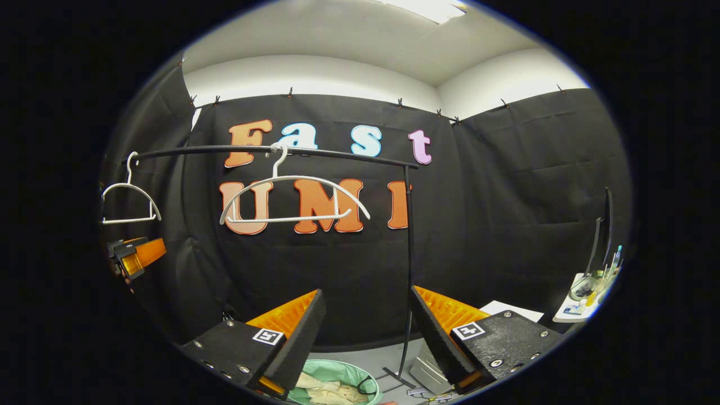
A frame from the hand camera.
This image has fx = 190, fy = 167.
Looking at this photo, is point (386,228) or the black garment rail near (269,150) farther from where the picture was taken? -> Point (386,228)
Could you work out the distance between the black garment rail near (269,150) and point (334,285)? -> 36.6 in
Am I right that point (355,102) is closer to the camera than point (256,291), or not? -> Nope
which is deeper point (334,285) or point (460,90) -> Point (460,90)
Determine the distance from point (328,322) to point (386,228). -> 31.7 in
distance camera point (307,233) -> 37.8 in
